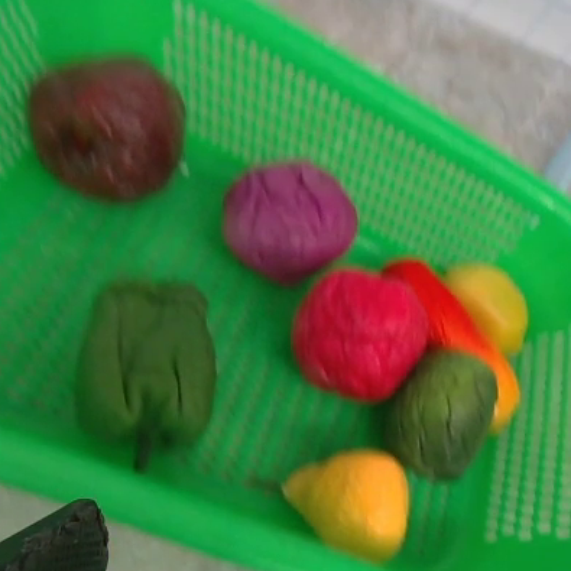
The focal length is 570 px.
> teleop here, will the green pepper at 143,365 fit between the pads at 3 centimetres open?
No.
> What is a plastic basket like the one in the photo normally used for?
It is normally used for holding, carrying or draining things such as fruit and vegetables.
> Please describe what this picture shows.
A green plastic basket holds several fruit and vegetable shapes in colours such as green, purple, red and yellow, with a dark gripper tip at the corner of the view.
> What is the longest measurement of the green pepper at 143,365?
Maybe 8.1 centimetres.
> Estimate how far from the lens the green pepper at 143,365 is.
Maybe 23.1 centimetres.
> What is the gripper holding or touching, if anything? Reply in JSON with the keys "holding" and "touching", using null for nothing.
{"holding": null, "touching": null}
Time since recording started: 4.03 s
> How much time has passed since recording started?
4.03 seconds have passed since recording started.
